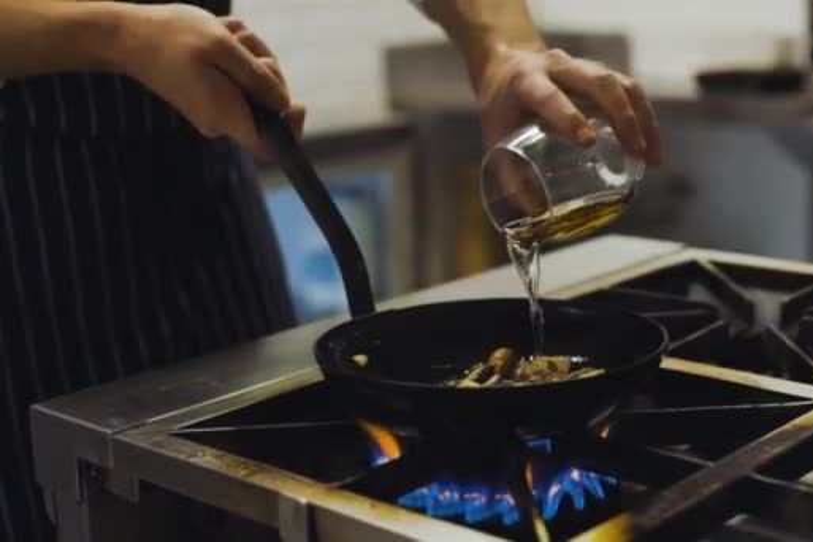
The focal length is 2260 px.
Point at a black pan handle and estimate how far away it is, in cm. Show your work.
Location: (317, 206)
Endpoints: (255, 103), (373, 312)
Apparent size = sqrt((373 - 255)^2 + (312 - 103)^2) = 240 px
Real size: about 17.5 cm
Distance from the camera = focal length * real size / apparent size = 2260 * 17.5 / 240 = 164.8 cm
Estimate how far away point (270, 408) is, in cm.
160.1
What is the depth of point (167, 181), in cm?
203.7
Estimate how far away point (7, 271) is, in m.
1.94
